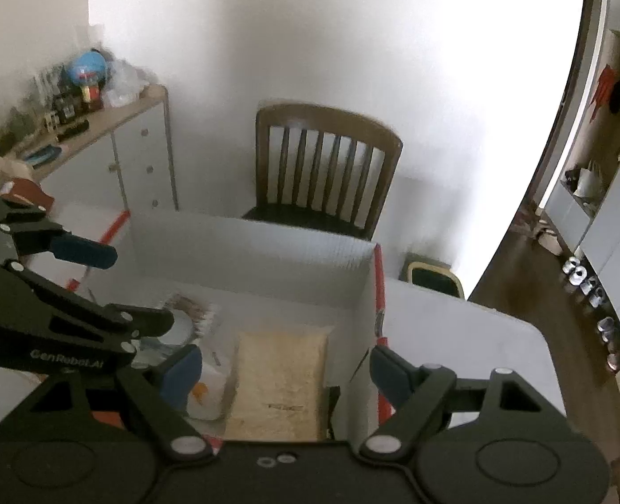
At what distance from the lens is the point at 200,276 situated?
1.193ft

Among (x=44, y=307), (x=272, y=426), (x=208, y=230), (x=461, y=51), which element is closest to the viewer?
(x=44, y=307)

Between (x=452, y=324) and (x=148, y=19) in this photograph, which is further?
(x=148, y=19)

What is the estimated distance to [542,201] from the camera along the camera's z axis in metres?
2.260

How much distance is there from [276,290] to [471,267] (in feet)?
3.544

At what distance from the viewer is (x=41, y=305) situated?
0.342 ft

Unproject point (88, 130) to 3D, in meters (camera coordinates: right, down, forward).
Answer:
(-0.592, -0.342, 0.699)

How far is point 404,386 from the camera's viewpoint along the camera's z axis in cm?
10.0

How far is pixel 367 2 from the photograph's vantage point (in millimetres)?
696

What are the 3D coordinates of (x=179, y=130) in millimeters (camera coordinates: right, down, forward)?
(-450, -433, 1034)

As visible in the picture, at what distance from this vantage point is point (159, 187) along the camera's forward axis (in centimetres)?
106.0

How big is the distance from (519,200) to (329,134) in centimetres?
69.6

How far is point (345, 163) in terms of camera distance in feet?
3.322

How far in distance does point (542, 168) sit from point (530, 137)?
193.1cm

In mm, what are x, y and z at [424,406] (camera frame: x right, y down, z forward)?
(28, 37, 70)

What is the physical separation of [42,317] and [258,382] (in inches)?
7.05

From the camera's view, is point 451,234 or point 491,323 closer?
point 491,323

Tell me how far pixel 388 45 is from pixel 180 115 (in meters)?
0.707

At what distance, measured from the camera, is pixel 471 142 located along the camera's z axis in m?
0.898

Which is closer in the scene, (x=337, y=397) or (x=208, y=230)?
(x=337, y=397)

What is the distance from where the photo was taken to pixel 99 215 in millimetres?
469

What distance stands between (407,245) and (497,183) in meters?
0.412

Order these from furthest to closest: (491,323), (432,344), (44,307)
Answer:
(491,323) > (432,344) > (44,307)
